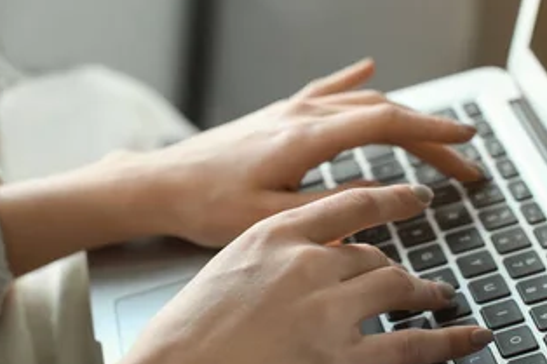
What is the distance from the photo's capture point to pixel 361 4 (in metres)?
1.00

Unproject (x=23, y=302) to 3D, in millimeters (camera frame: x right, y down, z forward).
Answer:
(-164, 79, 718)

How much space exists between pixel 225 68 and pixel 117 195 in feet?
1.73

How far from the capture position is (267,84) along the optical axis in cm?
115

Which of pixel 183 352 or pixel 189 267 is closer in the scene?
pixel 183 352

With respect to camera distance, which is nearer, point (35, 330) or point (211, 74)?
point (35, 330)

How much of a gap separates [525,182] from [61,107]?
20.6 inches

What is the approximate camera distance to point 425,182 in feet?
2.26

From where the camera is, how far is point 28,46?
118 cm

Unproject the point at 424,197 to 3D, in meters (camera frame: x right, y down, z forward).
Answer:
(0.08, 0.01, 0.61)

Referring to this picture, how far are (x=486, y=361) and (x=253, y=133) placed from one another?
0.22m

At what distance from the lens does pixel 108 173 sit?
0.72 m

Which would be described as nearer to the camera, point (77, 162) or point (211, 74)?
point (77, 162)

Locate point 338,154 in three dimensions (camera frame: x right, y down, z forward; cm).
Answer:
(4, -2, 69)

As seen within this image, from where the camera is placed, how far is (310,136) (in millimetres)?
672

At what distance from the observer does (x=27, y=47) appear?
1.18 metres

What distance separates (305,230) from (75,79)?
0.54 meters

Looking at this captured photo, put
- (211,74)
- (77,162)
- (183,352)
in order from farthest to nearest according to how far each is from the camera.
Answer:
(211,74)
(77,162)
(183,352)

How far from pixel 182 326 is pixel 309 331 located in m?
0.06

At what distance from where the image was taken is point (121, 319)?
65cm

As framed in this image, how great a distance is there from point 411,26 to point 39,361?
0.46 meters

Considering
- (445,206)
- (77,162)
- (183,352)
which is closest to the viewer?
(183,352)

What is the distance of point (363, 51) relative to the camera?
3.38 ft
